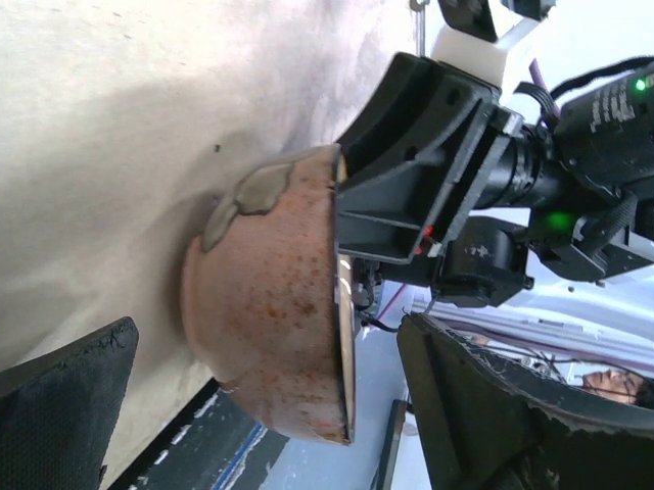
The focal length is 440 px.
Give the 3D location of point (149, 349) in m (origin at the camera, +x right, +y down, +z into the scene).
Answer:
(-0.079, 0.046, 0.189)

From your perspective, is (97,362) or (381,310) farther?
(381,310)

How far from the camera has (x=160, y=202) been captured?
0.180 m

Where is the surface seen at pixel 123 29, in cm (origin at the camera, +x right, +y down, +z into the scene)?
(-7.1, -7.5, 14.8)

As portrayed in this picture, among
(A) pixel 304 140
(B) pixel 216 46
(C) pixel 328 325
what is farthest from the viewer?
(A) pixel 304 140

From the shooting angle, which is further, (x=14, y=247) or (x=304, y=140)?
(x=304, y=140)

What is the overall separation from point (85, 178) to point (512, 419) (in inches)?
5.63

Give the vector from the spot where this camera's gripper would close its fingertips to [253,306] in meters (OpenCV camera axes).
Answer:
(-0.009, -0.004, 0.011)

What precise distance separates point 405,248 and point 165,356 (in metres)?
0.141

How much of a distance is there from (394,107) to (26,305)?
194 mm

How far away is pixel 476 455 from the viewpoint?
0.329 ft

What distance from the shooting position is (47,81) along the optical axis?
126 mm

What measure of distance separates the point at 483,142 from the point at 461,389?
158mm

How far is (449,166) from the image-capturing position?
0.751 ft

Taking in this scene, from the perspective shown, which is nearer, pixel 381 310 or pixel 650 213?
pixel 650 213

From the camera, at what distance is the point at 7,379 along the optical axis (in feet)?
0.292

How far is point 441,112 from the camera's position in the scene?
0.218m

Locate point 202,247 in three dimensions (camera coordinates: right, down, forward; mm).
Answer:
(-52, 1, 178)

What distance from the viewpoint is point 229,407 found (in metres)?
0.257

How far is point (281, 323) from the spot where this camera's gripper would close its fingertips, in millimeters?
6

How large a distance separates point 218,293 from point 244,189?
0.044 m

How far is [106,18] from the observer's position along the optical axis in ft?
0.465

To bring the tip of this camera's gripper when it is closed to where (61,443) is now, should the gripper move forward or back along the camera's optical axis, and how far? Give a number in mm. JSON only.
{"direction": "back", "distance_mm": 50}

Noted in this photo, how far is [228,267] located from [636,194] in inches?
9.88

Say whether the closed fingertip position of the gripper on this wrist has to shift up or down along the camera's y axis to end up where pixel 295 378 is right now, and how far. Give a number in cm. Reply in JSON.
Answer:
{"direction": "down", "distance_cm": 2.1}

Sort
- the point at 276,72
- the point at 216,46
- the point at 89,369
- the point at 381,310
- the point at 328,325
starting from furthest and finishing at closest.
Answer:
the point at 381,310 > the point at 276,72 > the point at 216,46 > the point at 328,325 > the point at 89,369

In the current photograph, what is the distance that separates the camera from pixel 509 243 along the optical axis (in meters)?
0.425
